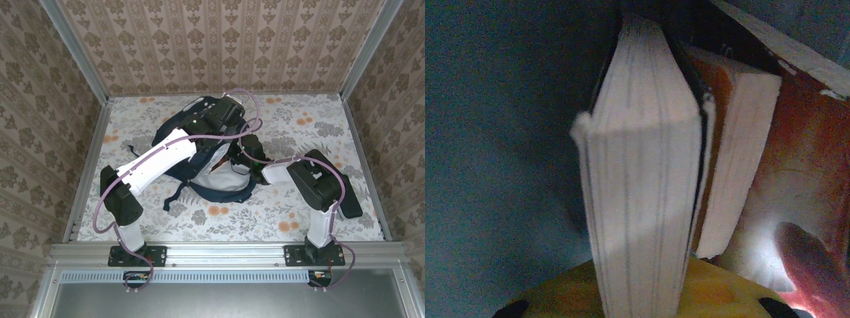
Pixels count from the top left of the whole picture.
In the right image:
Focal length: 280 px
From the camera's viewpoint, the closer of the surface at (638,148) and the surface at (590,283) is the surface at (638,148).
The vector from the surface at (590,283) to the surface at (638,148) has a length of 4.5 cm.
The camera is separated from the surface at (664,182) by 4.7 cm.
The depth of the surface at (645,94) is 5.0 cm.
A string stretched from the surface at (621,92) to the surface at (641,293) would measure 3.9 cm.
